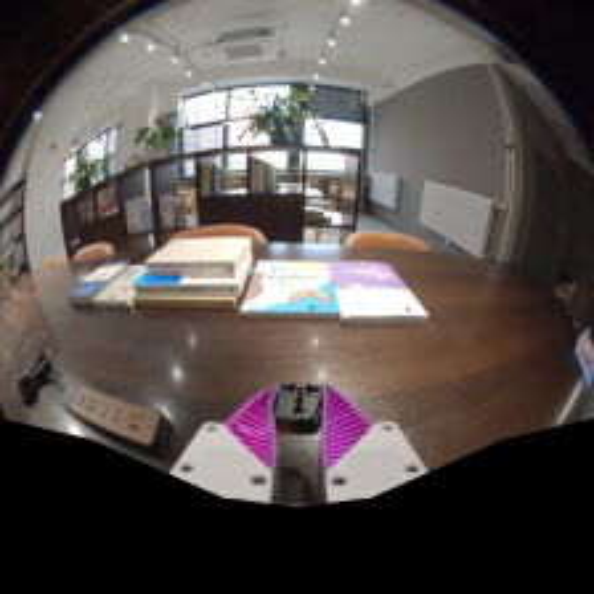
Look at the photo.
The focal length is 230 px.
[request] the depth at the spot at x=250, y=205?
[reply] 1.51 meters
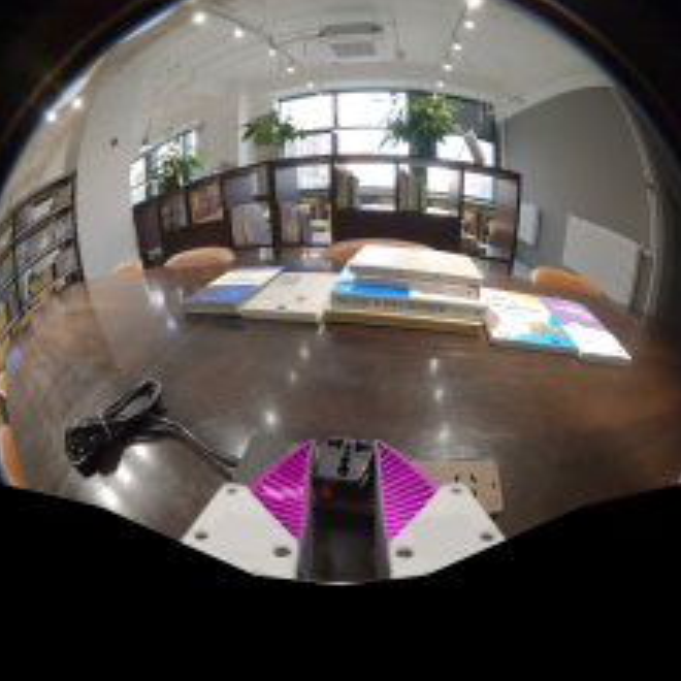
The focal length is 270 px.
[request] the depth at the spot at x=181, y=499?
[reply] 0.19 meters
